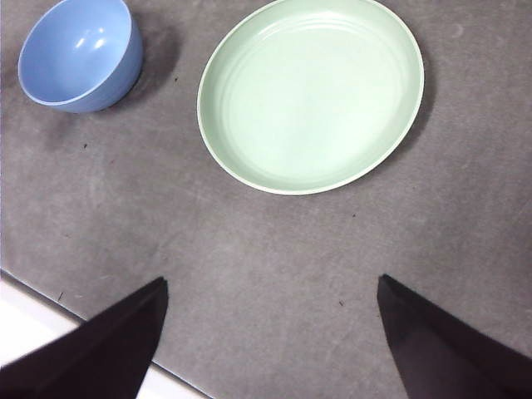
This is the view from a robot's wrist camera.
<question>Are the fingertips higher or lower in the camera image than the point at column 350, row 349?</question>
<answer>In the camera image, the fingertips appear higher than the point at column 350, row 349.</answer>
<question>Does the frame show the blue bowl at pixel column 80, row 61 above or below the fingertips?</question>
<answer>In the frame, the blue bowl at pixel column 80, row 61 is above the fingertips.</answer>
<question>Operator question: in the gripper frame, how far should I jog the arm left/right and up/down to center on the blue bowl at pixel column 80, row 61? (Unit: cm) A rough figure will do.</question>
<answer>It's 22 centimeters left and 6 centimeters up.</answer>
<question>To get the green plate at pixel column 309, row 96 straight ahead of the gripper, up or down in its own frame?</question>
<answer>The gripper should go up.</answer>
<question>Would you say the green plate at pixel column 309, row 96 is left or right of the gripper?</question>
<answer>Confirmed: right.</answer>
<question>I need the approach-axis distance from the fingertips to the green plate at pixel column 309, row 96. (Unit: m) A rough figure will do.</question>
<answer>Close to 0.26 meters.</answer>
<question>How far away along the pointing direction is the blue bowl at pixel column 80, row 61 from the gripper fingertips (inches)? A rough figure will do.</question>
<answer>Approximately 14 inches.</answer>
